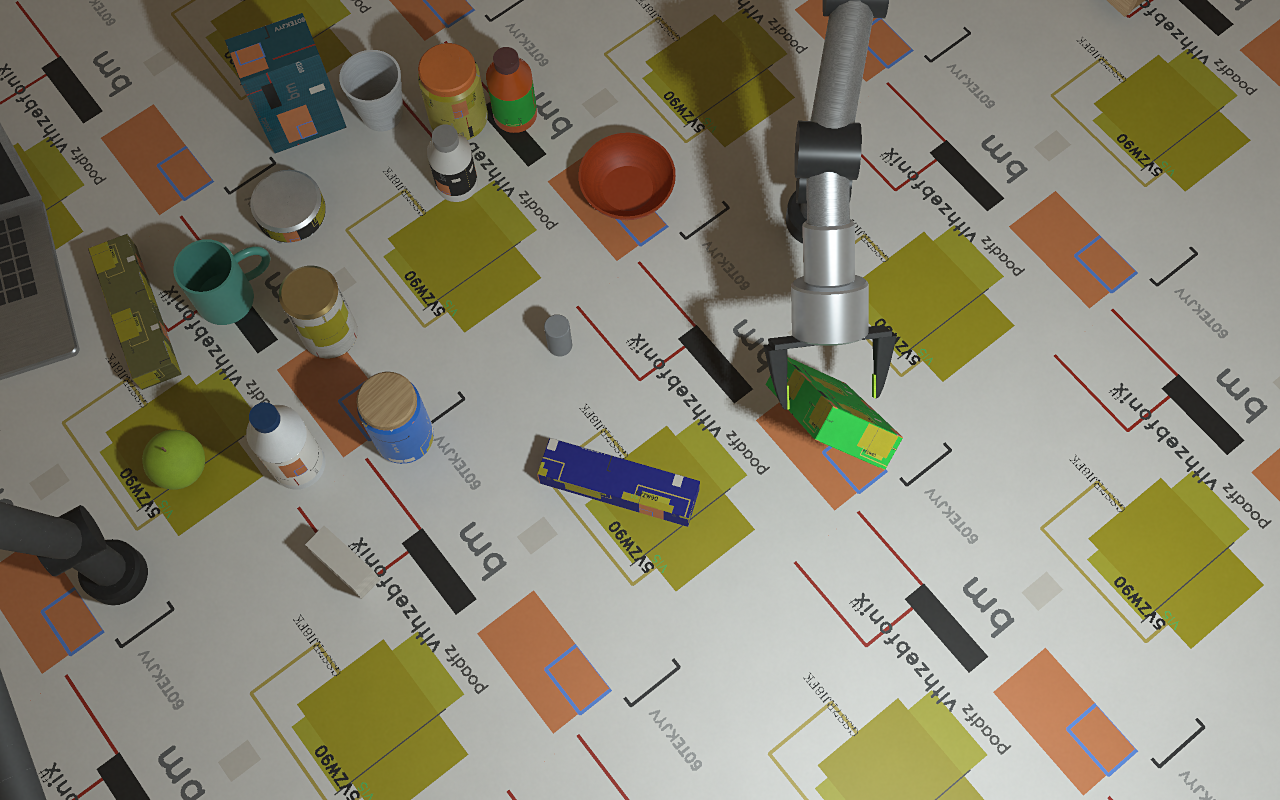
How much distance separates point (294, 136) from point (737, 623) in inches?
31.61

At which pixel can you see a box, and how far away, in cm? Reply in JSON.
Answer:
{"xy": [838, 415], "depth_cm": 143.8}

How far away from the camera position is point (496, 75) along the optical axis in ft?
5.77

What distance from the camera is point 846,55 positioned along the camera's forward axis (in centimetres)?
142.1

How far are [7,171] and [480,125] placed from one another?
565 millimetres

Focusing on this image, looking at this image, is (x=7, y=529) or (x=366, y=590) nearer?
(x=7, y=529)

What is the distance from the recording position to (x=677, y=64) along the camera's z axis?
1883mm

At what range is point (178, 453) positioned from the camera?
1646 mm

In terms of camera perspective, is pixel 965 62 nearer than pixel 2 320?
No

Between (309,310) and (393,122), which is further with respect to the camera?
(393,122)

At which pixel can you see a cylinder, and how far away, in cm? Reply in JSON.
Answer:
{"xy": [558, 335], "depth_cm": 169.2}

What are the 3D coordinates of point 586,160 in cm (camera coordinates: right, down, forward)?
(-6.5, -29.0, 180.0)

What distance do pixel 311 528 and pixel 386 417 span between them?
18.4 cm

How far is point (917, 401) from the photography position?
1.72 metres

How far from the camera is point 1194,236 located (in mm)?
1791

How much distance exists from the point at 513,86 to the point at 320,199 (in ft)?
0.88

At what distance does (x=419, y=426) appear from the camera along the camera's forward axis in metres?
1.63

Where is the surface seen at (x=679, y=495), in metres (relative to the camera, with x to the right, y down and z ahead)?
(0.044, 0.106, 1.646)

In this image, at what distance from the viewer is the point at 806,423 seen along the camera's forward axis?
1.47m
